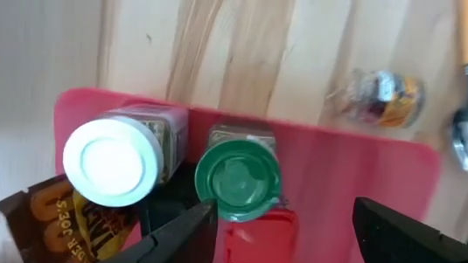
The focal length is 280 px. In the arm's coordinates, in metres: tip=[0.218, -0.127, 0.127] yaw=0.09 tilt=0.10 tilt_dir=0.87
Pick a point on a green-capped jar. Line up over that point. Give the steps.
Green-capped jar: at (237, 178)
Where the gripper would land: (276, 178)
Gap right in the image ≈ -0.020 m
Gap up in the image ≈ 0.001 m
Image right, in the arm's axes = (cos(yaw), sin(yaw)) = (cos(0.09), sin(0.09)) = (0.996, 0.090)
Image up, in the arm's axes = (-sin(yaw), cos(yaw)) = (-0.090, 0.996)
Move = gap right · image right + gap up · image up = -0.020 · (0.996, 0.090) + 0.001 · (-0.090, 0.996) = (-0.020, -0.001) m
New position = tip + move = (0.218, -0.127) + (-0.020, -0.001) = (0.198, -0.128) m
Distance to move = √((-0.020)² + (-0.001)²) = 0.02002 m
Lined up before the move (within 0.02 m)? 0.02002 ≥ 0.02, so no
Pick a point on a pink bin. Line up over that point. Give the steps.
Pink bin: at (389, 189)
Where the gripper would land: (276, 178)
Gap right in the image ≈ 0.121 m
Gap up in the image ≈ -0.052 m
Image right, in the arm's axes = (cos(yaw), sin(yaw)) = (cos(0.09), sin(0.09)) = (0.996, 0.090)
Image up, in the arm's axes = (-sin(yaw), cos(yaw)) = (-0.090, 0.996)
Move = gap right · image right + gap up · image up = 0.121 · (0.996, 0.090) + (-0.052) · (-0.090, 0.996) = (0.125, -0.041) m
New position = tip + move = (0.218, -0.127) + (0.125, -0.041) = (0.343, -0.168) m
Distance to move = √(0.125² + (-0.041)²) = 0.132 m
Lined up before the move (within 0.02 m)? 0.132 ≥ 0.02, so no
